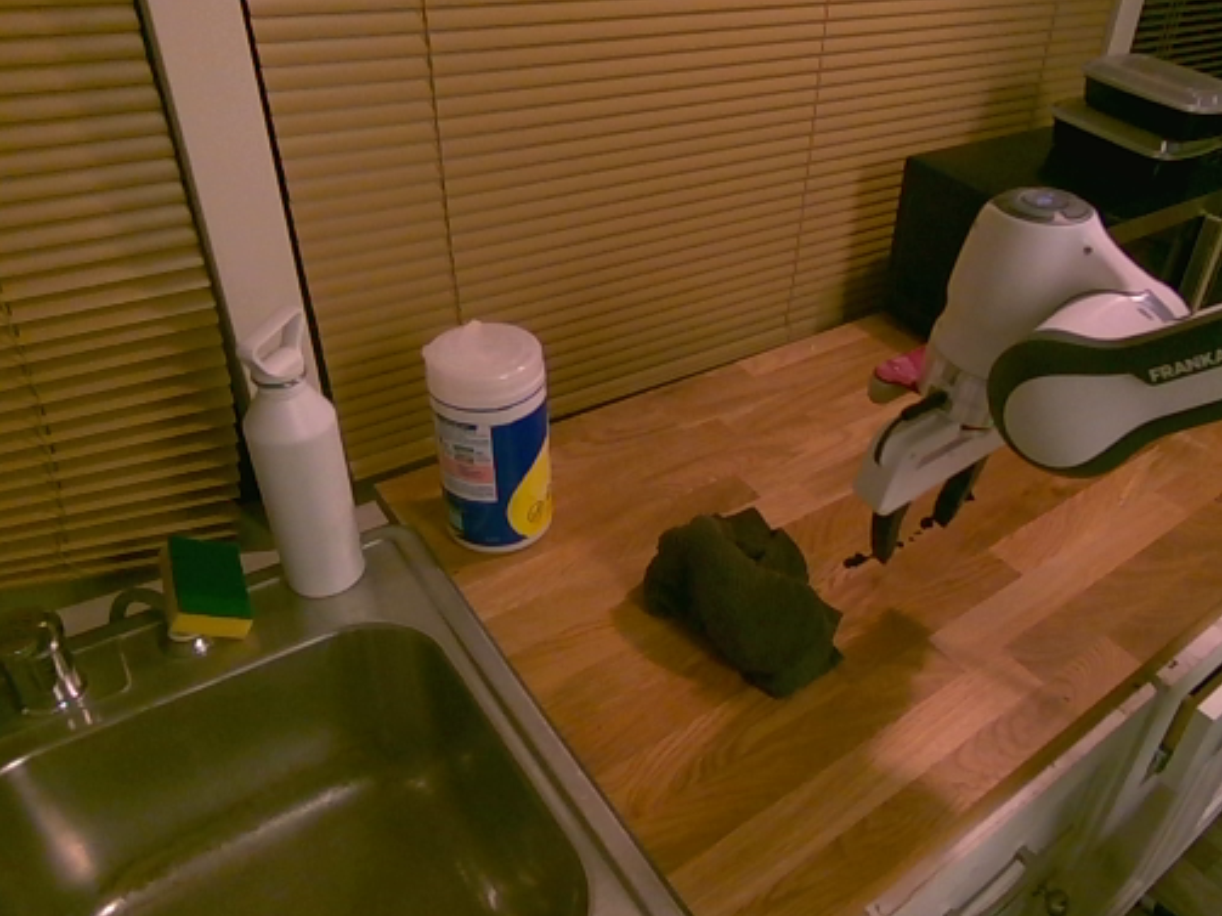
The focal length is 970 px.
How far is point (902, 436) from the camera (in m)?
0.738
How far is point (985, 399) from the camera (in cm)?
73.5
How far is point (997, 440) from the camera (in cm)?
83.7
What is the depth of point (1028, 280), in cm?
66.9
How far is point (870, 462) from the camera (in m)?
0.759
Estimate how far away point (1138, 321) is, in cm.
63.4
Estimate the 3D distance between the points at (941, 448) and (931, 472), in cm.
2.3
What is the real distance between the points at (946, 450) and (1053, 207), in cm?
21.3
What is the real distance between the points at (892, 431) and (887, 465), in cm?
3.3
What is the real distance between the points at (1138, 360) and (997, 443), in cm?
27.9
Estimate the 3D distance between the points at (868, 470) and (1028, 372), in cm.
19.0
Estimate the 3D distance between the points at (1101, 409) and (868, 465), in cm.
21.8
